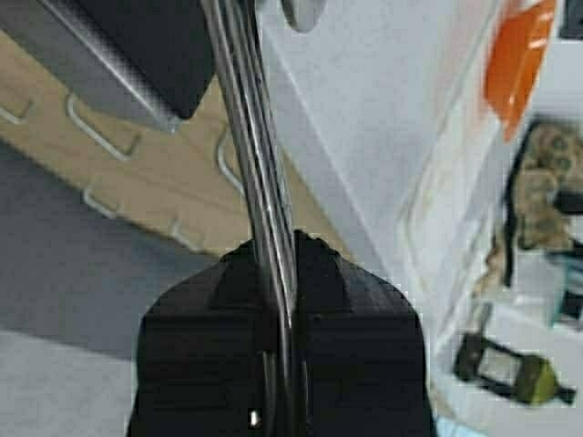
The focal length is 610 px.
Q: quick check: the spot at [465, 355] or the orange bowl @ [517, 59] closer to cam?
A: The orange bowl @ [517, 59]
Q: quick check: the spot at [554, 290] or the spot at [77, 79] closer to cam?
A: The spot at [77, 79]
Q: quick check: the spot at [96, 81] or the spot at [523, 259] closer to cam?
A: The spot at [96, 81]
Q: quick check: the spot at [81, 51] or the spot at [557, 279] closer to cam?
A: The spot at [81, 51]
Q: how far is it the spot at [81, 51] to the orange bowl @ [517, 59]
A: 59.8cm
